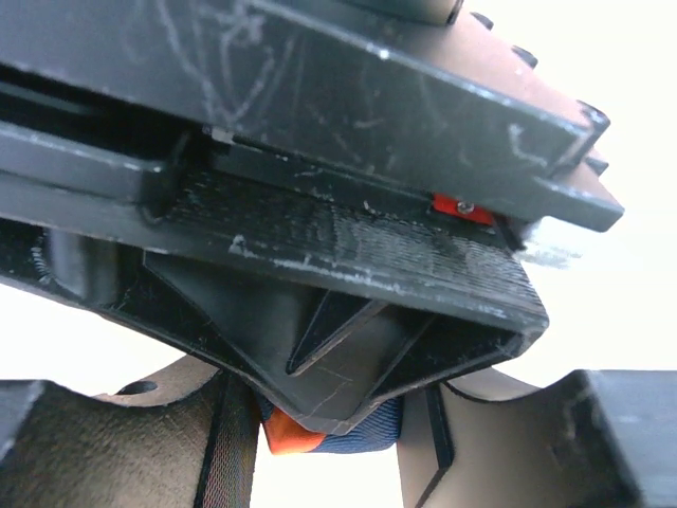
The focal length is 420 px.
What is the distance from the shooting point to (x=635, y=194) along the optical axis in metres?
0.149

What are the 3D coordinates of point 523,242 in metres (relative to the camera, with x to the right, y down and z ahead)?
(0.020, -0.001, 0.044)

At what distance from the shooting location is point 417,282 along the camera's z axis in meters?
0.051

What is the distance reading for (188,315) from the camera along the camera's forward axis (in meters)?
0.072

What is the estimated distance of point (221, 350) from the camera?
78 mm

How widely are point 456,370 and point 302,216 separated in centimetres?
4.0

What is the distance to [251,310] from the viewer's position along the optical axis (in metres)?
0.075

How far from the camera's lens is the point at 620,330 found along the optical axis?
0.493ft

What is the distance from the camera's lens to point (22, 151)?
0.117 feet

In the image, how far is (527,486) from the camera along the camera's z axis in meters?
0.033

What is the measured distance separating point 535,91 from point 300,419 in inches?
3.50

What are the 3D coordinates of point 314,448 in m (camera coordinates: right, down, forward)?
(-0.007, 0.052, 0.113)

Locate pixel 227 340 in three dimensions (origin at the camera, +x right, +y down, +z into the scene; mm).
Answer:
(-21, 16, 79)

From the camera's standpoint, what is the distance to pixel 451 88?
1.27 inches

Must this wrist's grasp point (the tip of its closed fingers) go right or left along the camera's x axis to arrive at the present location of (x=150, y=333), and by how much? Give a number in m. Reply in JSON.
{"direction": "left", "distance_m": 0.027}

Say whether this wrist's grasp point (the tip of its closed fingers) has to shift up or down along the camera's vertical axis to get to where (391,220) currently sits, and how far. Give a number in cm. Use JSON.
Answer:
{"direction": "up", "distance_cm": 2.3}

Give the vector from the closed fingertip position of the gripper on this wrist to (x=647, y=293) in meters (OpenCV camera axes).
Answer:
(0.116, -0.005, 0.000)

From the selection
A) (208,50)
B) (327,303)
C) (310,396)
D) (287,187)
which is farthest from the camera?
(310,396)

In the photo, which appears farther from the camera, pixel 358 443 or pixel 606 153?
pixel 606 153

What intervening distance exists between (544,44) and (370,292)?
147mm

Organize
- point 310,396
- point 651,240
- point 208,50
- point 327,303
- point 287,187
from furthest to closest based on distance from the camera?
point 651,240 > point 310,396 > point 327,303 > point 287,187 > point 208,50

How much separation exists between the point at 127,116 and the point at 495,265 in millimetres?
49

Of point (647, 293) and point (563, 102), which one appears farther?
point (647, 293)

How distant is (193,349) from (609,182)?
152mm

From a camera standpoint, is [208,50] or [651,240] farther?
[651,240]

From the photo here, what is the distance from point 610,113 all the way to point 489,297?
136 mm

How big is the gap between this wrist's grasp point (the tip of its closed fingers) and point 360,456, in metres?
0.057
